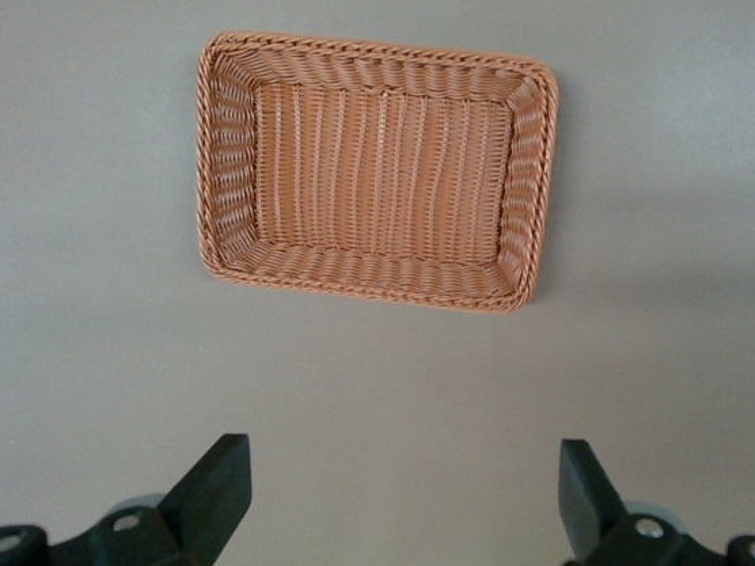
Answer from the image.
Which way should I jog the tool to line it up with the brown basket at (378, 171), left or right? -> left
distance from camera to the brown basket at (378, 171) in centimeters? -> 56.7
